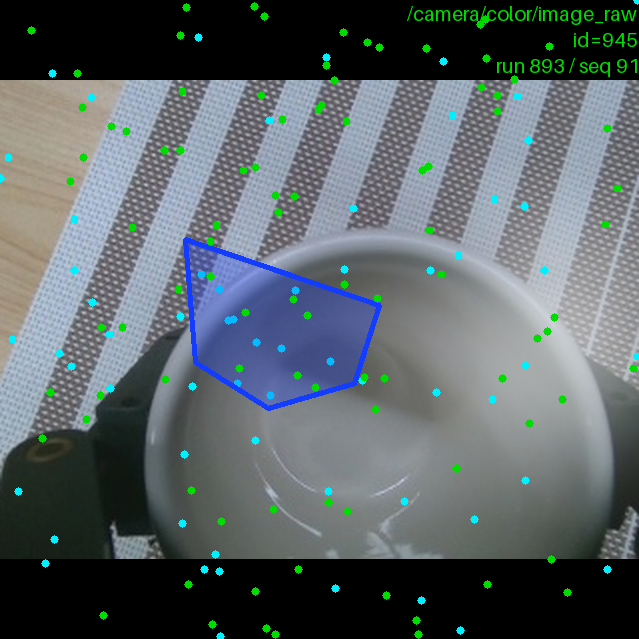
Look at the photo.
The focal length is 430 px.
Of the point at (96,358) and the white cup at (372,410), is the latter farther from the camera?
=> No
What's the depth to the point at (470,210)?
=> Roughly 134mm
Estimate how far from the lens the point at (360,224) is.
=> Roughly 133mm
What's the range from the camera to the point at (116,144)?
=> Roughly 135mm
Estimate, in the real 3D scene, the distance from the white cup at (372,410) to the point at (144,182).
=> Roughly 98mm
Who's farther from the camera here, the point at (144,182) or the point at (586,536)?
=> The point at (144,182)
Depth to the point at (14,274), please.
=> Roughly 131mm
